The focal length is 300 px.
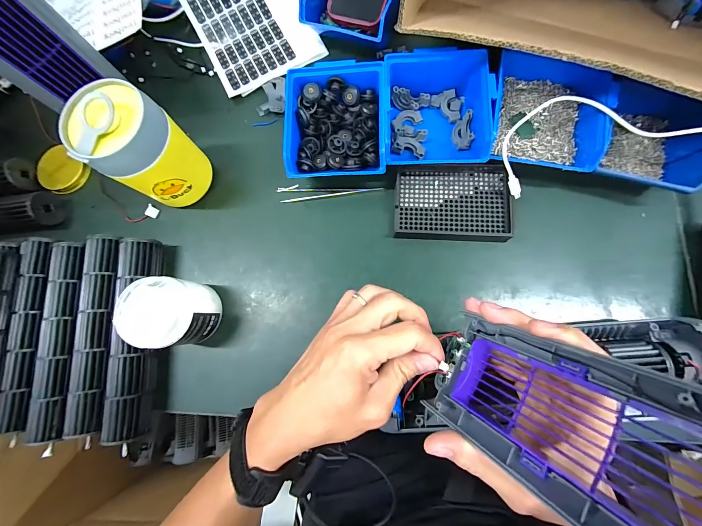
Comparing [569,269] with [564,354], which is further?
[569,269]

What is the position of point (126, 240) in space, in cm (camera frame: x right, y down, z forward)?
(-27.7, -2.8, 36.7)

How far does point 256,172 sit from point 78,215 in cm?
27.3

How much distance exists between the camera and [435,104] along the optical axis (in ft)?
1.282

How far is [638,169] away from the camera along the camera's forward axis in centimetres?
35.1

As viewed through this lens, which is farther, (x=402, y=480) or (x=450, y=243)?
(x=402, y=480)

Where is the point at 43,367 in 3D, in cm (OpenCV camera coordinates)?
(-35.6, 12.1, 34.3)

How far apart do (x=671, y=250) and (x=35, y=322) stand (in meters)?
0.758

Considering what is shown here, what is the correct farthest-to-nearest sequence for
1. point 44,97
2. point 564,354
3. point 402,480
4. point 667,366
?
point 402,480, point 44,97, point 667,366, point 564,354

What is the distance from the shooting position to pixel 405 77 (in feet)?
1.246

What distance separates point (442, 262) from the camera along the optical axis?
0.372 m

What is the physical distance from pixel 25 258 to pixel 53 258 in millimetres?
31

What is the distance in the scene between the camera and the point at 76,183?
1.386 ft

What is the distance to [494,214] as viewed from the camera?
0.351 m

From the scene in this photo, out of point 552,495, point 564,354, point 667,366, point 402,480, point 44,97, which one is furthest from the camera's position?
point 402,480

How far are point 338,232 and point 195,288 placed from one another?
0.187m

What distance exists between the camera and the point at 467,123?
1.210 ft

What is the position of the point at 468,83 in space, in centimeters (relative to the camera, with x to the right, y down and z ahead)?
(14.9, -22.7, 37.4)

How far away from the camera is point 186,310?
0.338 metres

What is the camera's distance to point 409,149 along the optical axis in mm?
383

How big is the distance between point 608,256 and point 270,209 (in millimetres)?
418

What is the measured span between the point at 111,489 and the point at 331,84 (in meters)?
1.167

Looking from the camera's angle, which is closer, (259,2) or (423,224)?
(423,224)
